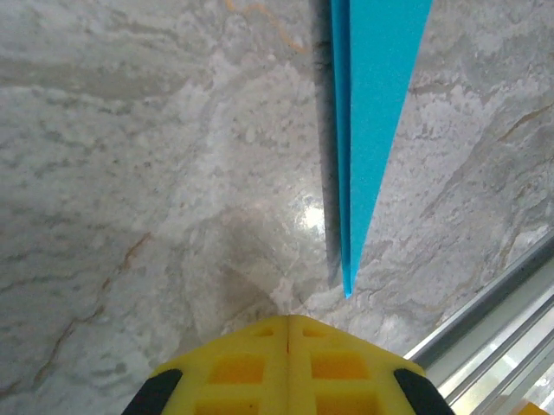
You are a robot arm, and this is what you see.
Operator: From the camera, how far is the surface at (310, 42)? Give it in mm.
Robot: about 79 mm
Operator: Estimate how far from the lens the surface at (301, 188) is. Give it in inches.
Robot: about 3.4 in
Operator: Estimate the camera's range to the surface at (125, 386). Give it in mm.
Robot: about 77 mm
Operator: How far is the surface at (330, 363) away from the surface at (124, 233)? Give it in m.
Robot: about 0.051 m
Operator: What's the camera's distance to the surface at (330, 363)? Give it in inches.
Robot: about 2.8 in
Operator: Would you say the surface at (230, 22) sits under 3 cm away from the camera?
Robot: no
